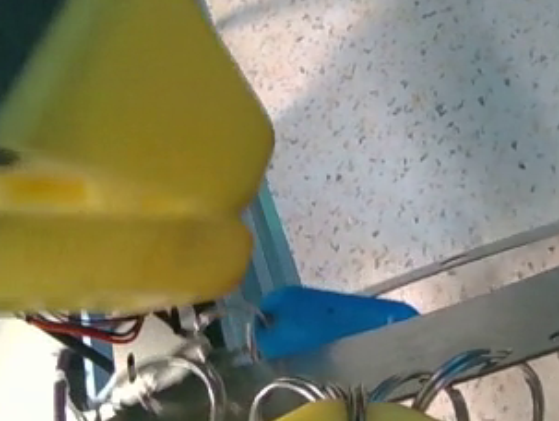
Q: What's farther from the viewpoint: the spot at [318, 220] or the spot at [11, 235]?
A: spot at [318, 220]
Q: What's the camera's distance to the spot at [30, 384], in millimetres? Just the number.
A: 480
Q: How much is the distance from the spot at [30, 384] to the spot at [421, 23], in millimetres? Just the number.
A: 349
